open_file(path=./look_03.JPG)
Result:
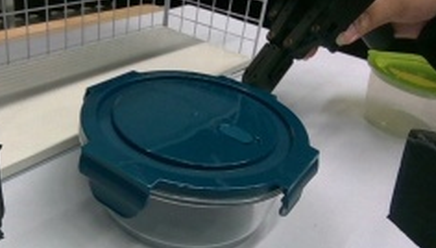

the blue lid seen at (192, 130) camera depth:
25.5 centimeters.
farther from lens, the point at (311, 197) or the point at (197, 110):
The point at (311, 197).
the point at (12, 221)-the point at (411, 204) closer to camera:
The point at (411, 204).
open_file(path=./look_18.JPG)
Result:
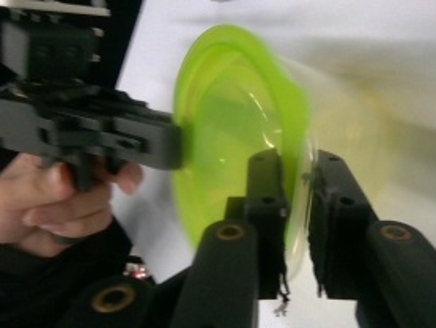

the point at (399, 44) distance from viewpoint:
15.2 centimeters.
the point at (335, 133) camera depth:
16.5 centimeters.
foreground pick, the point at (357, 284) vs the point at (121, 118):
The point at (357, 284).
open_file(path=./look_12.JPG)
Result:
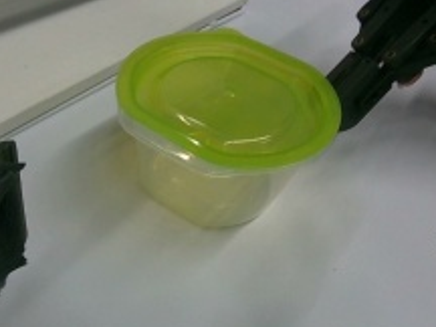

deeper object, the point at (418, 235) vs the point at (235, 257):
The point at (418, 235).
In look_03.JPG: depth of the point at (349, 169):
37.3 centimeters.
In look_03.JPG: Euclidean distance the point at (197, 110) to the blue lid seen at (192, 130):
2.7 centimeters.
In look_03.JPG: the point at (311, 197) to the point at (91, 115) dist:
18.2 centimeters.
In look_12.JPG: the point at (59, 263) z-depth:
19.3 centimeters.
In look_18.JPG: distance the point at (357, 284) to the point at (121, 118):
16.1 centimeters.
